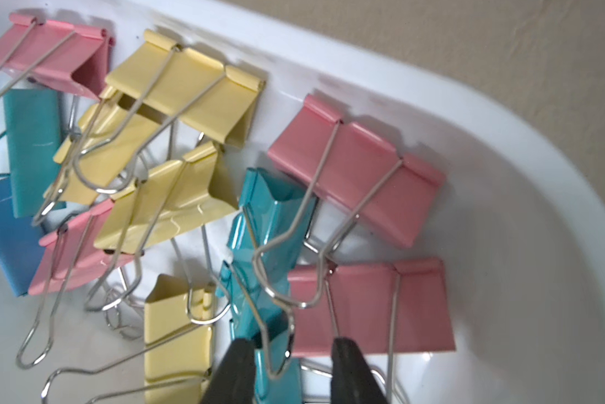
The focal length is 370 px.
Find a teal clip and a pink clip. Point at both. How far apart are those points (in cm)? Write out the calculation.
Teal clip: at (31, 105), depth ≈ 16.0 cm
Pink clip: at (72, 70), depth ≈ 14.7 cm
Gap across the image ≈ 2.7 cm
Depth gap = 16.0 - 14.7 = 1.3 cm
Total distance = sqrt(gap across the image^2 + depth gap^2) = sqrt(2.7^2 + 1.3^2) = 3.0 cm
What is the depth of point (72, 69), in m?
0.15
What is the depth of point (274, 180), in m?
0.14
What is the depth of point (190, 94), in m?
0.14
